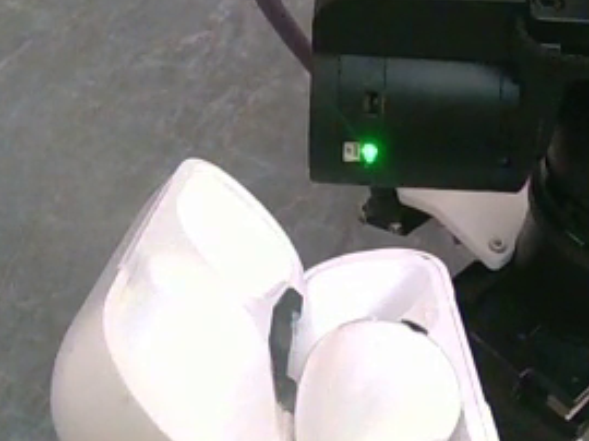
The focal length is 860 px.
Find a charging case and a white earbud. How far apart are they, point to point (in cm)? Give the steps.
Charging case: pixel (169, 418), depth ≈ 6.6 cm
White earbud: pixel (378, 407), depth ≈ 7.3 cm
Offset in the image plane ≈ 1.6 cm
Depth offset = 7.3 - 6.6 = 0.7 cm
Distance = sqrt(offset in the image plane^2 + depth offset^2) = sqrt(1.6^2 + 0.7^2) = 1.7 cm
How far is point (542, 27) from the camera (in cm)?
19.4
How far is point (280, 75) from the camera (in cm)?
51.0
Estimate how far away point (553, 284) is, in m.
0.27
